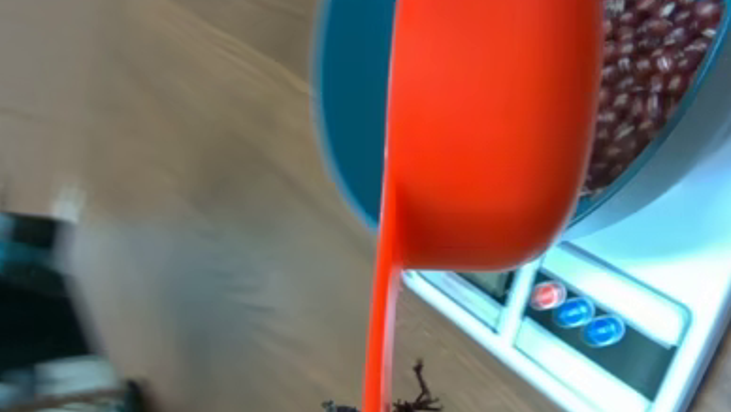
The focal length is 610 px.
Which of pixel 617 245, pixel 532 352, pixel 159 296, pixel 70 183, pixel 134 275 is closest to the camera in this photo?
pixel 617 245

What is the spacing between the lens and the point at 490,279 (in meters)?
0.280

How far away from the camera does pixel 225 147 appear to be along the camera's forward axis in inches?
22.02

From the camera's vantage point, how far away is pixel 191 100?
0.638 m

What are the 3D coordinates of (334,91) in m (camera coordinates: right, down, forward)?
(-0.012, -0.047, 0.252)

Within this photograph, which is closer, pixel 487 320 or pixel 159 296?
pixel 487 320

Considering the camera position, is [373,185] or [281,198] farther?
[281,198]

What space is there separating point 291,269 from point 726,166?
31.1 centimetres

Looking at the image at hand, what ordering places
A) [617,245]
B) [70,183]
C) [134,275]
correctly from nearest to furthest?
1. [617,245]
2. [134,275]
3. [70,183]

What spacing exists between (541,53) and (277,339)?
15.53 inches

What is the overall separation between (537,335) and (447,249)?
0.180m

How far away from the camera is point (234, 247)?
52.2 cm

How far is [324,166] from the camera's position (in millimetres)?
429

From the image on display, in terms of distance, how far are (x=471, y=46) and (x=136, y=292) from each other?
0.680 metres

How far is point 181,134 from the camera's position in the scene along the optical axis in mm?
646

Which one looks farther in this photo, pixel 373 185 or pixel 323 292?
pixel 323 292

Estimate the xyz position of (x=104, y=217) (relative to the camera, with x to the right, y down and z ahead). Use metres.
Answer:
(-0.348, 0.016, 0.831)

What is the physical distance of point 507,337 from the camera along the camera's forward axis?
0.888ft

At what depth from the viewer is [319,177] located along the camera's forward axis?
434 millimetres

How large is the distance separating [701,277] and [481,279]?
0.336 ft

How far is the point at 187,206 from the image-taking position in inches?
24.00

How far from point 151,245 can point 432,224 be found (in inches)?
25.02

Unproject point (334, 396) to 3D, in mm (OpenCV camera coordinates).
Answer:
(-19, 121, 388)
